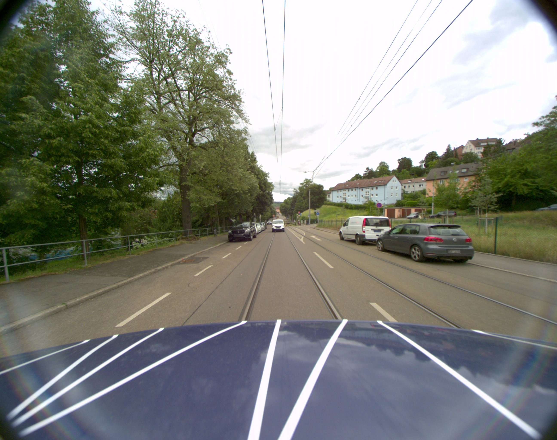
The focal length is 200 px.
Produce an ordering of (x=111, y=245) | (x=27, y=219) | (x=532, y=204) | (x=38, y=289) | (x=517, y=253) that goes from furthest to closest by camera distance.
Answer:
(x=532, y=204), (x=111, y=245), (x=517, y=253), (x=27, y=219), (x=38, y=289)

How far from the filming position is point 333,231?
28693mm

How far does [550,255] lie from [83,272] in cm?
1567

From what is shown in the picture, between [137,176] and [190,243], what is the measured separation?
7069mm

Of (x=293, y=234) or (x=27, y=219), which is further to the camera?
(x=293, y=234)

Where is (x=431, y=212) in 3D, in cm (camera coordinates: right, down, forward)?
(3665, -244, 4718)

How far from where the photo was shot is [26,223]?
18.2 feet

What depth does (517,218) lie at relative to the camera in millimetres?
29366

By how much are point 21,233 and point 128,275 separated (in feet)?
12.0

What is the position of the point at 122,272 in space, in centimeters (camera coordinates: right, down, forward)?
(-552, 175, 687)

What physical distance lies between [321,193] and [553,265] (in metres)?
71.0

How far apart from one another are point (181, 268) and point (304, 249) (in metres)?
6.42

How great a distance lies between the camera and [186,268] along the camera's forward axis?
7.83m

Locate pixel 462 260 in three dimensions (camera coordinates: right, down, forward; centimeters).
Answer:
(602, 126, 644)

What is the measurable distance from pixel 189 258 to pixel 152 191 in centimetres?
351

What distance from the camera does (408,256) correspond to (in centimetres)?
762

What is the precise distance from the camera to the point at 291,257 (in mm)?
8969

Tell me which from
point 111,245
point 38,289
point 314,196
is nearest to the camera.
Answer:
point 38,289

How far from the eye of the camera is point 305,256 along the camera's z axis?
9.29 metres

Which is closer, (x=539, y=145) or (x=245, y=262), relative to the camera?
(x=245, y=262)

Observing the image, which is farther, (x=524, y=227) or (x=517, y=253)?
(x=524, y=227)

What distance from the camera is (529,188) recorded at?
112ft

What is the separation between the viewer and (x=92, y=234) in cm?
870
